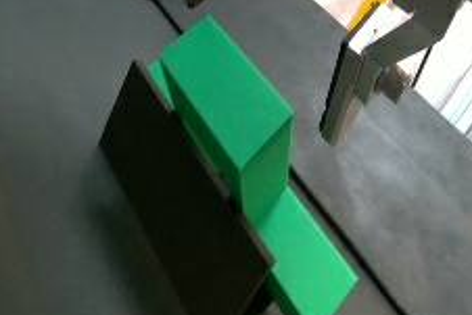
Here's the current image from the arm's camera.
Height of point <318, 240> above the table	5.6 cm
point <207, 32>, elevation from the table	8.9 cm
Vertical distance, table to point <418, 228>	5.4 cm
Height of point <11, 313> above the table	0.0 cm
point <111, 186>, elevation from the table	0.0 cm
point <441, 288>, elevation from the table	3.7 cm
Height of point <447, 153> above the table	12.1 cm
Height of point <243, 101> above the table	8.4 cm
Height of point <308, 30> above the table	11.2 cm
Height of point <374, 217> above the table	3.3 cm
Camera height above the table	11.9 cm
